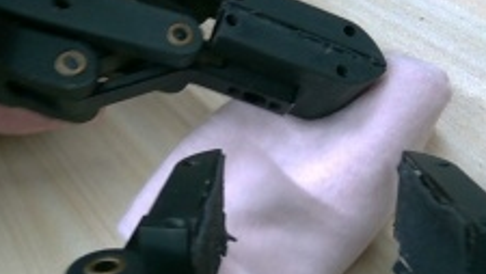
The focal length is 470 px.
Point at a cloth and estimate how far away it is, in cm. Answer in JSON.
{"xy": [307, 167], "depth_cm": 11.3}
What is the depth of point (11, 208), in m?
0.181
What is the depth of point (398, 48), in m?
0.148
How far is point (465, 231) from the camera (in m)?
0.069
